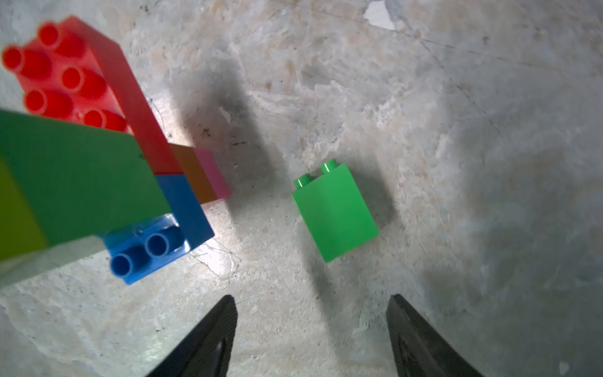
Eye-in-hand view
green brick (x, y) - (335, 211)
pixel (142, 104) camera distance - 9 cm.
pixel (222, 139) depth (from camera) - 14 cm.
